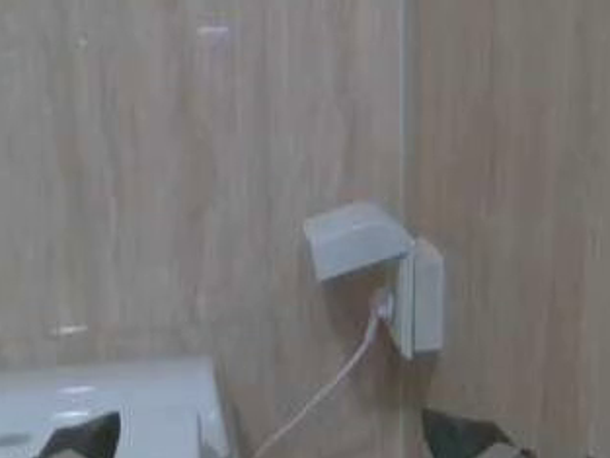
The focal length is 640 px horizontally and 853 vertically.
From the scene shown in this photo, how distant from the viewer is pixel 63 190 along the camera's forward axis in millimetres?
811

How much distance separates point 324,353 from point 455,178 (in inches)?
11.33

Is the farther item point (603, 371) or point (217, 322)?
point (217, 322)

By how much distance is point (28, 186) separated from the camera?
31.61 inches

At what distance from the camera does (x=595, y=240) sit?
0.484 meters

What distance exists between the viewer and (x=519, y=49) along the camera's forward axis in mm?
580

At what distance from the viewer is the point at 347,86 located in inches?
33.78

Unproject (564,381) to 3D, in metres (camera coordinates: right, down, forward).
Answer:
(0.207, 0.092, 0.525)

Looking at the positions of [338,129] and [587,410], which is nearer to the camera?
[587,410]

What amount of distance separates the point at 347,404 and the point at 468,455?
0.745m

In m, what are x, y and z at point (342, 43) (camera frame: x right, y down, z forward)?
(0.047, -0.184, 0.849)

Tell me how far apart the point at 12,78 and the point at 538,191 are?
0.629 meters

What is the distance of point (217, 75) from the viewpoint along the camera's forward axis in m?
0.826

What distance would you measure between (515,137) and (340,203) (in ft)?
1.060

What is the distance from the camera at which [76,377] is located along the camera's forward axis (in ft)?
2.432

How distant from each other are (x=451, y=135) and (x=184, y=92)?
341 millimetres

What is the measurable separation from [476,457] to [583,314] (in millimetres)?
365

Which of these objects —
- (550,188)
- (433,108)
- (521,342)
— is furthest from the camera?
(433,108)

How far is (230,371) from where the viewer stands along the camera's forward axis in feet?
2.882

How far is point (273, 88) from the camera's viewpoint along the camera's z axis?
84.1 centimetres

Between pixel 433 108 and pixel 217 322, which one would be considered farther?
pixel 217 322

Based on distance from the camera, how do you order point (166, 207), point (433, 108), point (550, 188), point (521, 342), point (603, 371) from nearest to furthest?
point (603, 371)
point (550, 188)
point (521, 342)
point (433, 108)
point (166, 207)

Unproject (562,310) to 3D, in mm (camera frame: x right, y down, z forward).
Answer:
(205, 50, 526)
